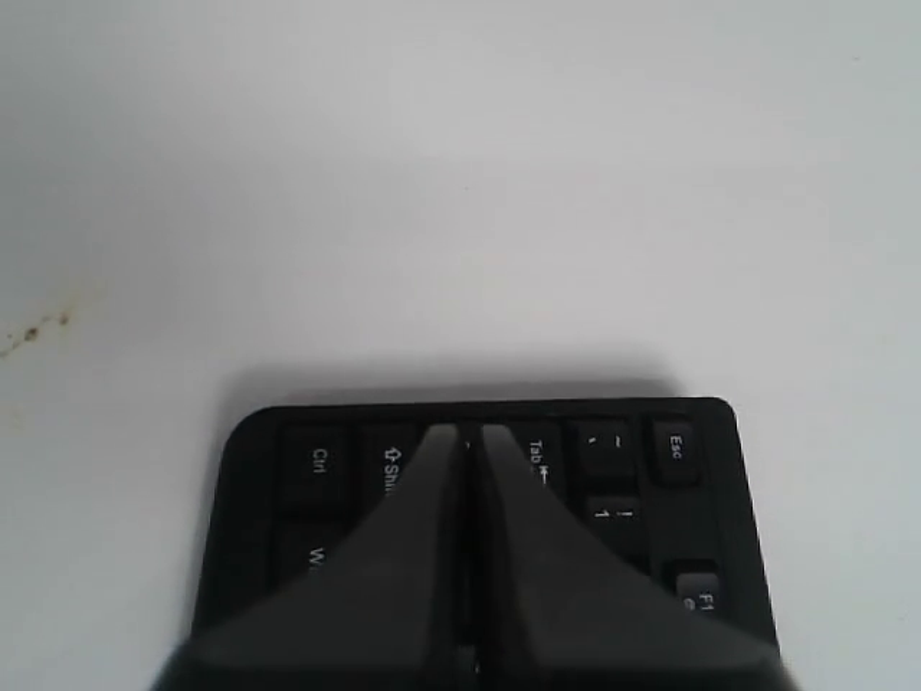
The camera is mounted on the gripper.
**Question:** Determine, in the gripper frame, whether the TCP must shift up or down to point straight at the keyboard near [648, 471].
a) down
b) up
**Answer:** a

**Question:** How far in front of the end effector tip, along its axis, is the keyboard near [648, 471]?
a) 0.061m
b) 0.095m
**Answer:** a

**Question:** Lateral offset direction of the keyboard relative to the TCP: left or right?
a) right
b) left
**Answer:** a

